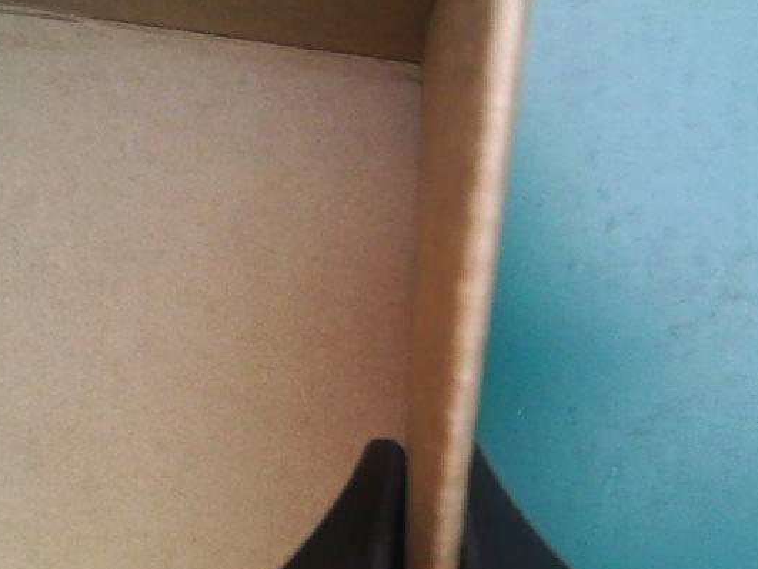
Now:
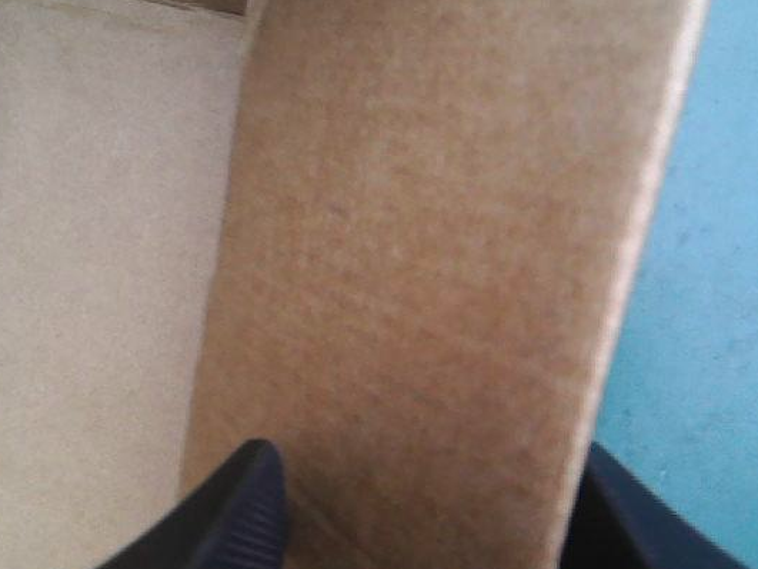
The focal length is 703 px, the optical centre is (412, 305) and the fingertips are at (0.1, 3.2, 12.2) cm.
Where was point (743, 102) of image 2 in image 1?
[659, 73]
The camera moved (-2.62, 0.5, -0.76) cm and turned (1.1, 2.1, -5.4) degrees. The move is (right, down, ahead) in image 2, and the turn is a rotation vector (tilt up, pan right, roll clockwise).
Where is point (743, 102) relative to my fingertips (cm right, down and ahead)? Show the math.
Match in image 1: (659, 73)
Lens distortion: small
Corrected for the turn = (659, 73) rotated by (-1.1, -2.1, 5.4) degrees = (649, 113)
Disparity in x = 649 − 743 = -94 px
Pixels from centre = 649 − 412 = 237 px
Depth = (focal length × move right − pixels from centre × move ahead) / disparity = (703 × (-2.62) − 237 × (-0.76)) / (-94) = (-1841.86 − (-180.12)) / (-94) = -1661.74 / (-94) = 17.7 cm
Right of the camera = (x − centre x) × depth / focal length = (743 − 412) × 17.7 / 703 = 8.3 cm
Down from the camera = (y − centre y) × depth / focal length = (102 − 305) × 17.7 / 703 = -5.1 cm
Offset = (right, down, depth) − fingertips = (8.3, -5.1, 17.7) − (0.1, 3.2, 12.2) = (8.2, -8.3, 5.5) cm
Would closing now pinch that exact spot? no
